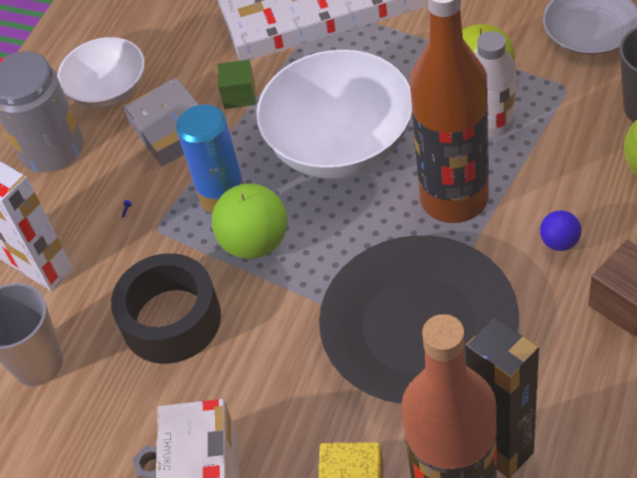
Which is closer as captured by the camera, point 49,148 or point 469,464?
point 469,464

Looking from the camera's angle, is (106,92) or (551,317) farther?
(106,92)

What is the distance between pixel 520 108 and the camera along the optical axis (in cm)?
138.8

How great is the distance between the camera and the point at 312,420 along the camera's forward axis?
1184 millimetres

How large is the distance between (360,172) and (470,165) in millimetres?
139

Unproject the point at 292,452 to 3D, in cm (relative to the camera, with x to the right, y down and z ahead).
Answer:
(-2.6, 20.8, 116.6)

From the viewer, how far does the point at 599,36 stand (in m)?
1.43

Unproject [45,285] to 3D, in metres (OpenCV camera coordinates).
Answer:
(-0.299, 0.051, 1.312)

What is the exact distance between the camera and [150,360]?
4.082ft

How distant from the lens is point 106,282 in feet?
4.31

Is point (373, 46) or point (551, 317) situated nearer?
point (551, 317)

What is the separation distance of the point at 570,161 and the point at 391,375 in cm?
33.5

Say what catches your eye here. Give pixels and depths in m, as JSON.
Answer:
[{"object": "bowl", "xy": [102, 72], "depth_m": 1.502}]

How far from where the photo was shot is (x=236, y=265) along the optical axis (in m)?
1.31

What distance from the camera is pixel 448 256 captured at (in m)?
1.26

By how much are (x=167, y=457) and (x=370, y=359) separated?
9.28 inches

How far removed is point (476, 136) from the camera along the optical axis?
1201 millimetres

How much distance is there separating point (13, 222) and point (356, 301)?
360 millimetres
